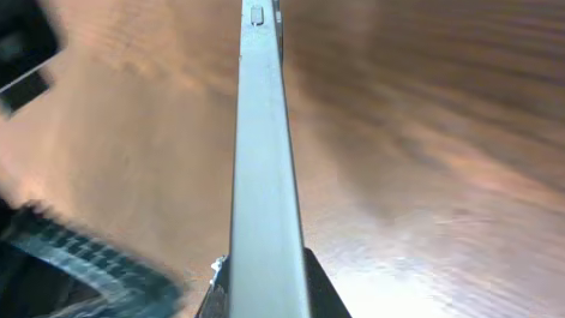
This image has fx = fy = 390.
Tell me whether the spot at (506, 256) is closer to the camera than the spot at (197, 262). (Y/N)
Y
